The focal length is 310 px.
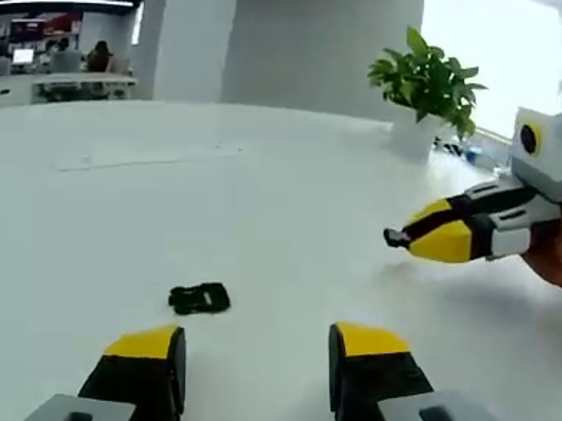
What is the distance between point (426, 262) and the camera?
9.94 inches

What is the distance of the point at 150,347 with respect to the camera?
8.6 centimetres

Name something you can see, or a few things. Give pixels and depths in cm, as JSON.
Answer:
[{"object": "potted green plant", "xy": [429, 89], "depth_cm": 74.3}]

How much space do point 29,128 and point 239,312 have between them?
466 mm

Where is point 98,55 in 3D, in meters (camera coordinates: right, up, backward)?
(-2.322, 1.988, -3.046)

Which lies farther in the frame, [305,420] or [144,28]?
[144,28]

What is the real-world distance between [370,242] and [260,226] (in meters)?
0.099

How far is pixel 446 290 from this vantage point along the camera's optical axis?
0.707 ft

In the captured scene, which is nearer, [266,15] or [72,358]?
[72,358]

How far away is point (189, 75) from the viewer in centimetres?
266.9

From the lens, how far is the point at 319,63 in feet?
8.804

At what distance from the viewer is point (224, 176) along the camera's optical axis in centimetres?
33.8

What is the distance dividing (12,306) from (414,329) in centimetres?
23.1

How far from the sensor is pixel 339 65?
2.535m

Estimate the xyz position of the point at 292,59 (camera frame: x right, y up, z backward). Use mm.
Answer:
(149, 1555, -2899)

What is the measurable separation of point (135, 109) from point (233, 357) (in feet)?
2.068

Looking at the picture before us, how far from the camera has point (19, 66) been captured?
232.6cm

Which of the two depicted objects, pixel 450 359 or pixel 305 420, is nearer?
pixel 305 420
